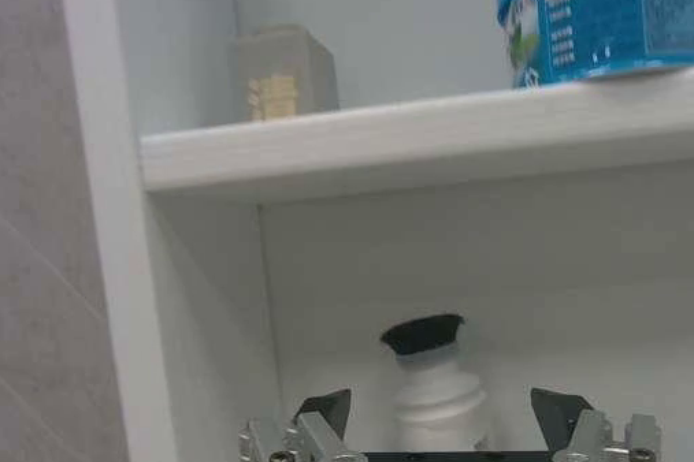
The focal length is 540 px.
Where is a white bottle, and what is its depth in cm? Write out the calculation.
Position in the image: (442, 414)
Edges: (399, 392), (479, 379)
Span in the image = sqrt((479 - 399)^2 + (392 - 379)^2) = 81 px
True span ≈ 3.7 cm
Distance = focal length * true span / span in the image = 540 * 3.7 / 81 = 24.7 cm
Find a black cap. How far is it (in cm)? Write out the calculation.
Position in the image: (420, 335)
Edges: (384, 344), (459, 325)
Span in the image = sqrt((459 - 384)^2 + (344 - 325)^2) = 77 px
True span ≈ 3.5 cm
Distance = focal length * true span / span in the image = 540 * 3.5 / 77 = 24.5 cm
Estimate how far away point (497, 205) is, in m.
0.242
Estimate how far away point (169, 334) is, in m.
0.172
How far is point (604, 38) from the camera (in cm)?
15.1
